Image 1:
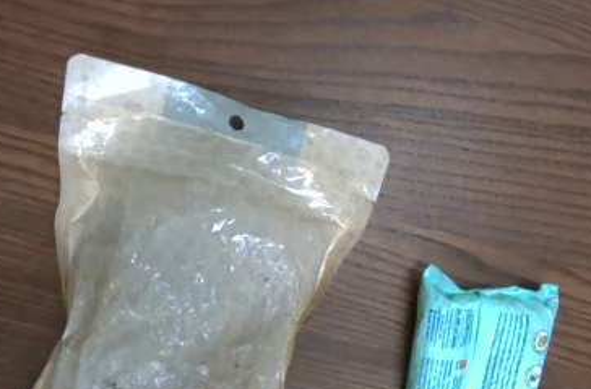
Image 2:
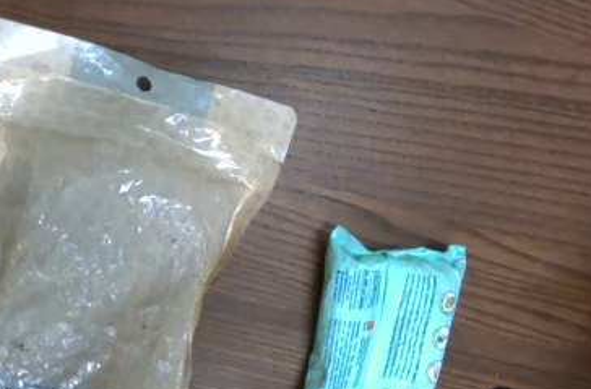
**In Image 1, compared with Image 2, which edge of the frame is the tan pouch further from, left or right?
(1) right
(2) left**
(2)

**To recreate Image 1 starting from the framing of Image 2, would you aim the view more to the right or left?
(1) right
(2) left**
(2)

